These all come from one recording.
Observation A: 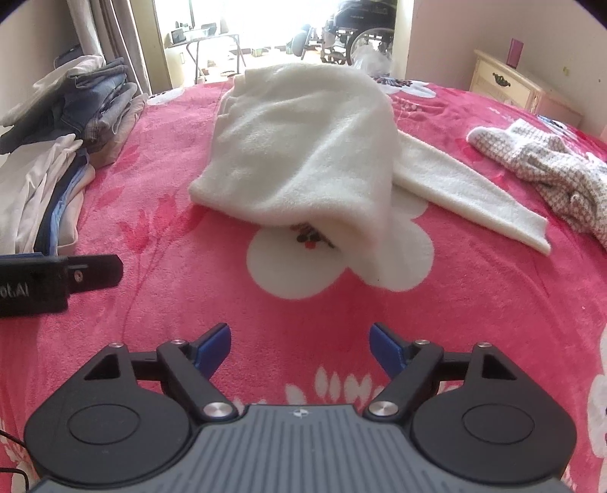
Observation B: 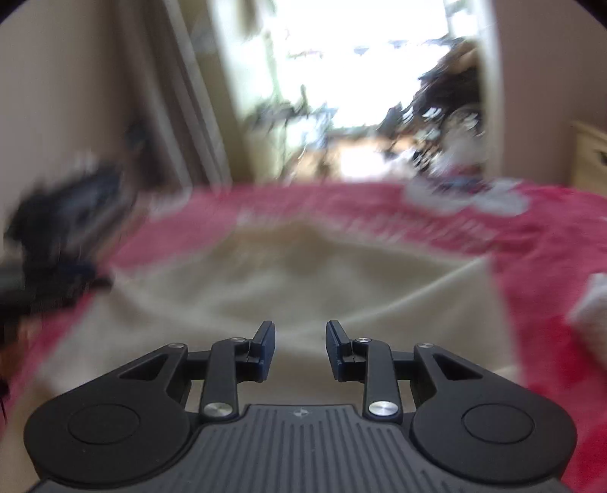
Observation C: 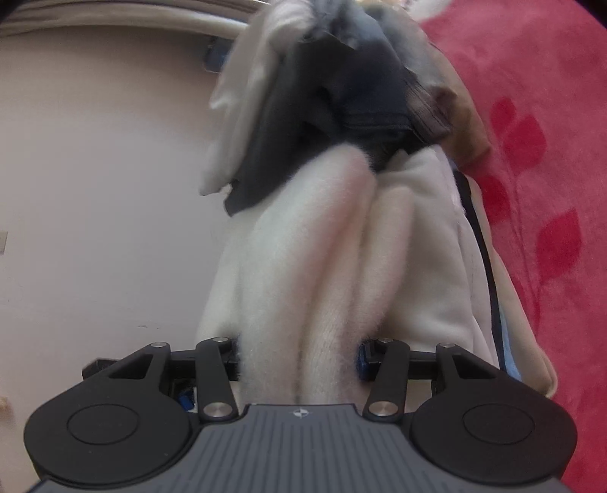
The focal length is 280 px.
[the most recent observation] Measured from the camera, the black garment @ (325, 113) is one hundred ninety-six millimetres away.
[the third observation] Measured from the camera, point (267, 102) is two hundred seventeen millimetres away.
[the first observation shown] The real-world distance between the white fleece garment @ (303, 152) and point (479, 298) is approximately two hundred twenty-nine millimetres.
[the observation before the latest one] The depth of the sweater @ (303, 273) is two hundred fifty-one millimetres.
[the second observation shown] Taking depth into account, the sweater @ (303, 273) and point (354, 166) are one thousand eight hundred fifty-nine millimetres apart.
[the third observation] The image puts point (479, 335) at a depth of one hundred twenty-six millimetres.
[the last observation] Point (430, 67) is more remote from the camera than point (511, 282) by twenty-five millimetres.
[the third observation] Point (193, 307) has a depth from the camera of nine hundred thirty-five millimetres.
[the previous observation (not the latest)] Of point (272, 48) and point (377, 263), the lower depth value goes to point (377, 263).
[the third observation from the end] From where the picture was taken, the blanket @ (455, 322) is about two hundred twenty-nine millimetres away.
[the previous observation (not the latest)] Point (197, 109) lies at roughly one thousand two hundred ninety-nine millimetres from the camera.
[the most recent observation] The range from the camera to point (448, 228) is one hundred thirty-seven millimetres.
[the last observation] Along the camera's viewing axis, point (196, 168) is nine hundred ninety-five millimetres out.
